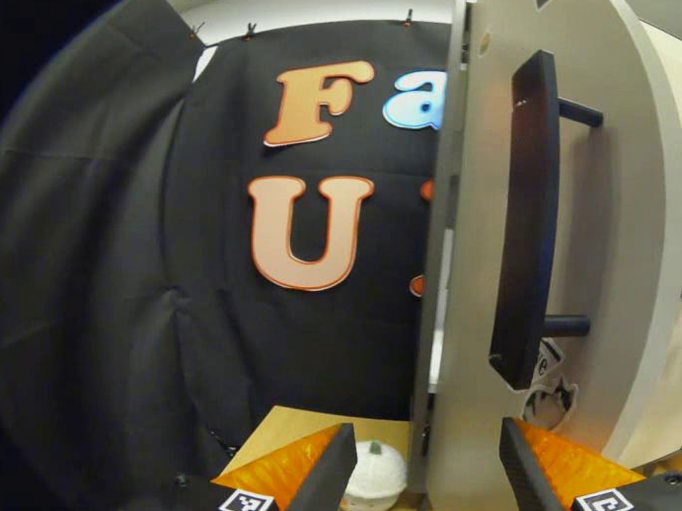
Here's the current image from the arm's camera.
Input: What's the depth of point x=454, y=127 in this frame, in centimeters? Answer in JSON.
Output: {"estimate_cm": 33.7}
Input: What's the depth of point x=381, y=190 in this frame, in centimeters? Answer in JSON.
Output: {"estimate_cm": 76.5}
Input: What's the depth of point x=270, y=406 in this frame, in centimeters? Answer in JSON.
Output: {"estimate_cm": 92.0}
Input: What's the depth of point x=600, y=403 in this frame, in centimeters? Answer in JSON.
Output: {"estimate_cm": 8.3}
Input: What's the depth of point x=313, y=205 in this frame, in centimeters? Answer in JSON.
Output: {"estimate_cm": 81.2}
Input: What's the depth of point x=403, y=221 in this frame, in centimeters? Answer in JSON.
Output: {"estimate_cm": 75.6}
